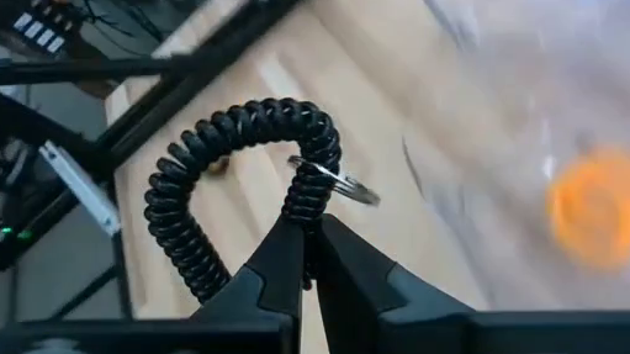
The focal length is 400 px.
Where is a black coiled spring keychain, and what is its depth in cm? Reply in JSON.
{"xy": [266, 121], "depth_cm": 8.9}
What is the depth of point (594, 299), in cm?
24.7
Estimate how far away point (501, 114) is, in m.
0.329
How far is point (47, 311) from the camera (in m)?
2.021
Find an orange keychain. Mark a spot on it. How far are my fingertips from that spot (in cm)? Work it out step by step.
Where the fingertips would meet: at (315, 234), depth ≈ 10.9 cm
Orange keychain: at (601, 194), depth ≈ 25.8 cm
Ahead = object depth - fingertip depth = 25.8 - 10.9 = 14.9 cm
Right of the fingertips ≈ 20.0 cm
Down from the fingertips ≈ 0.0 cm
Total distance = √(ahead² + right² + down²) = √(14.9² + 20.0² + 0.0²) = 24.9 cm
